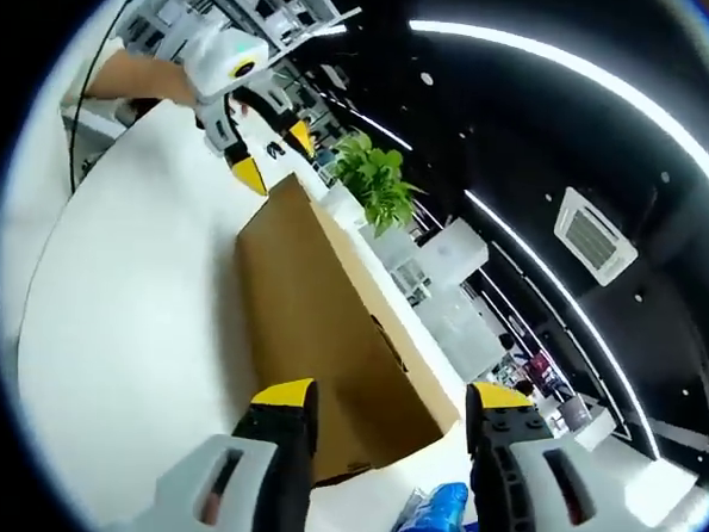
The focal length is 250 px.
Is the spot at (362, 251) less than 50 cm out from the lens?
No
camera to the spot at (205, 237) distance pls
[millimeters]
The camera is 238 mm from the spot at (205, 237).
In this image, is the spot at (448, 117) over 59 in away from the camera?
Yes
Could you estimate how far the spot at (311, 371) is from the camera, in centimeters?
15.4 cm or so.
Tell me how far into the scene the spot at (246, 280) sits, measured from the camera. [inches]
I'd say 9.8 in.
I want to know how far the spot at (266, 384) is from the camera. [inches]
I'd say 6.8 in.
